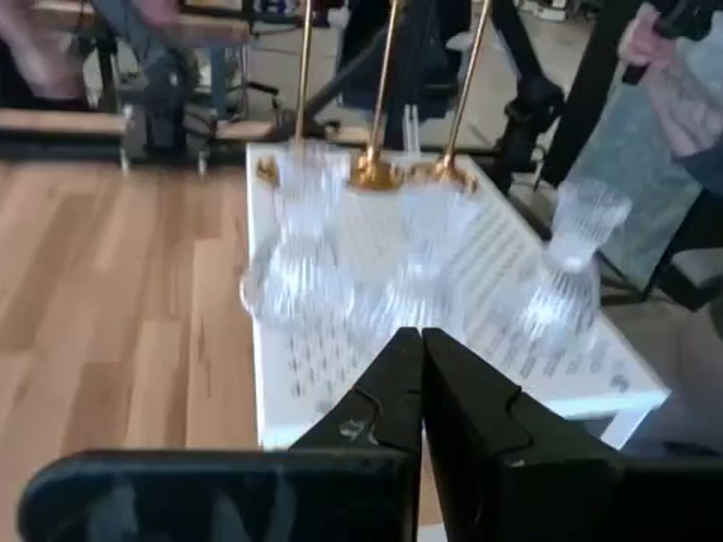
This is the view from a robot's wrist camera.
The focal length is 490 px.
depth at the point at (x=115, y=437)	391 millimetres
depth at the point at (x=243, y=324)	510 millimetres
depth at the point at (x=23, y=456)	368 millimetres
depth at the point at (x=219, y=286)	554 millimetres
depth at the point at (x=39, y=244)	573 millimetres
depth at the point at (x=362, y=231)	395 millimetres
